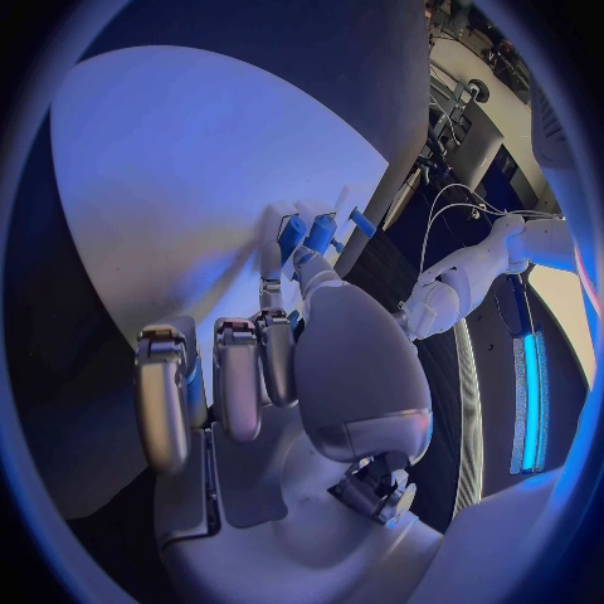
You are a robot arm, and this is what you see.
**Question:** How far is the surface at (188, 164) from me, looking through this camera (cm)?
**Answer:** The camera is 5.4 centimetres from the surface at (188, 164).

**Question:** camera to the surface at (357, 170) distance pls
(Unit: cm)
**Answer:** 17.8 centimetres or so.

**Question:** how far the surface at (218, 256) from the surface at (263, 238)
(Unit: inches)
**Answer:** It comes to 1.6 inches.

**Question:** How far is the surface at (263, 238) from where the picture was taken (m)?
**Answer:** Close to 0.130 metres.

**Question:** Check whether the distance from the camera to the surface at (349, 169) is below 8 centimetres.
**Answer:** nope

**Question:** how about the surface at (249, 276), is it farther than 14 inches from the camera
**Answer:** nope

